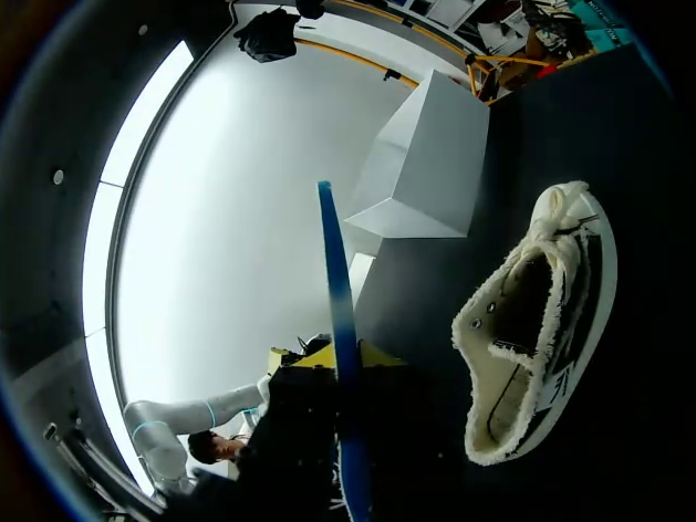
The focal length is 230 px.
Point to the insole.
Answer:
(333, 273)

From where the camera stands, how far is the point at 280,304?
149.8cm

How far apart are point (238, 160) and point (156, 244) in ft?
2.888

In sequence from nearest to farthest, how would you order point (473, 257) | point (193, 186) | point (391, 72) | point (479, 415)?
1. point (479, 415)
2. point (473, 257)
3. point (391, 72)
4. point (193, 186)

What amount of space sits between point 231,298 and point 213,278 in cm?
19.1

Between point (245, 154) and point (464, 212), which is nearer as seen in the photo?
point (464, 212)

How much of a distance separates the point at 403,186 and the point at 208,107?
1.810 m

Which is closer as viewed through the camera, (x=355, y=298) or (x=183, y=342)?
(x=355, y=298)

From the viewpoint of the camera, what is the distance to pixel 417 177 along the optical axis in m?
0.305

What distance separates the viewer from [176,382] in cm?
136.6

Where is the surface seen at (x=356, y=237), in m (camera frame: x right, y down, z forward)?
(0.058, -0.158, 1.543)

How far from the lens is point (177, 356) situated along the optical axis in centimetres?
137.1

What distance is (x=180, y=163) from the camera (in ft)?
4.147

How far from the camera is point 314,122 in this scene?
4.597ft

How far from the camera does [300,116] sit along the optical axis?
137.9cm

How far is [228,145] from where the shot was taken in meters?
1.318

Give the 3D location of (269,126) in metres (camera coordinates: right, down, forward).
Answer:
(-0.545, -0.925, 1.352)

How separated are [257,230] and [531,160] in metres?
1.469
